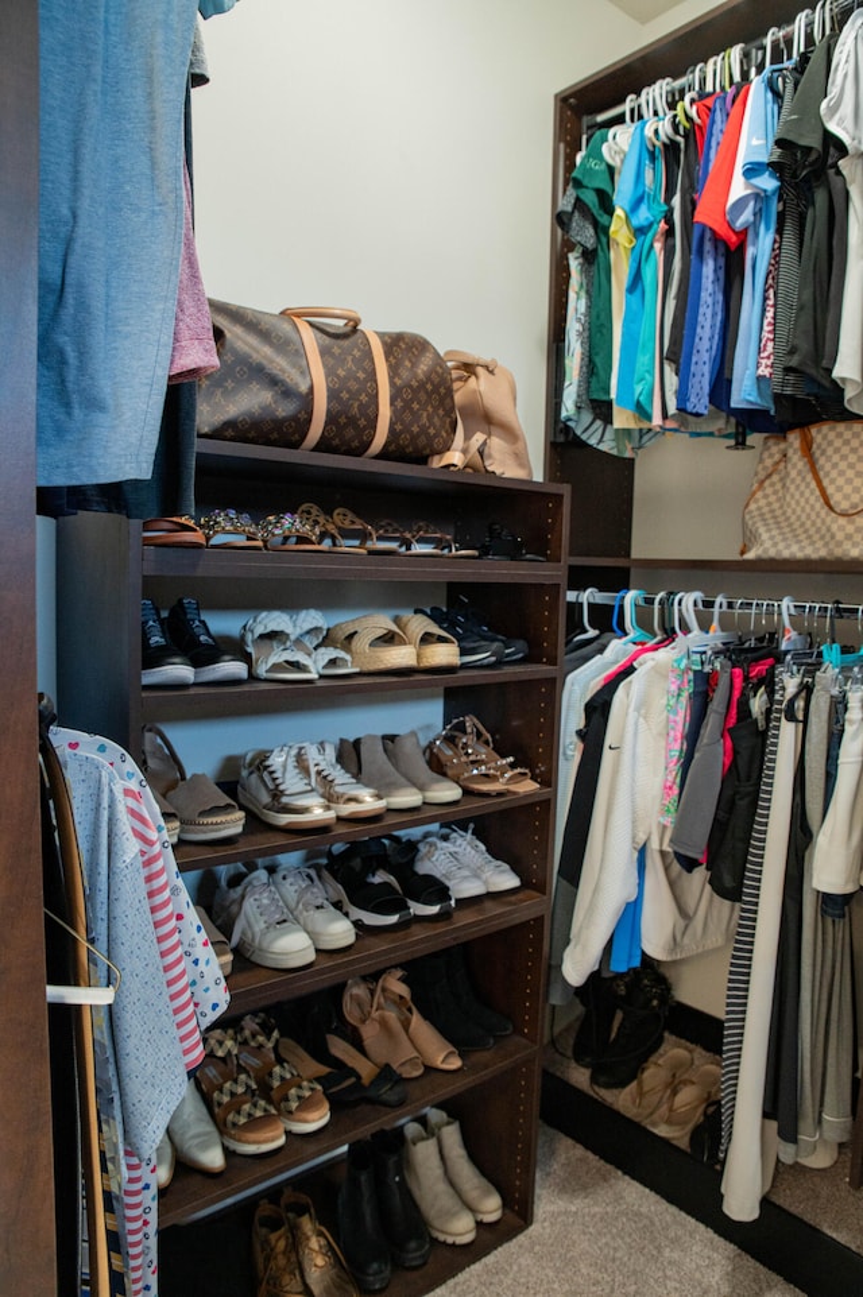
The white sneaker near (x=259, y=920) has a width of 0.11 m.
The span of the high heel shoe near (x=379, y=1028) from edge to edge is 0.08 m.
The breadth of the strappy sandal near (x=236, y=1099) is about 0.08 m.
In camera coordinates, the black ankle boot near (x=363, y=1222) has a depth of 1.81 m.
Out of the strappy sandal near (x=236, y=1099) and the high heel shoe near (x=379, y=1028), closest to the camera is the strappy sandal.
Looking through the camera, the white sneaker near (x=259, y=920) is about 1.66 m away.
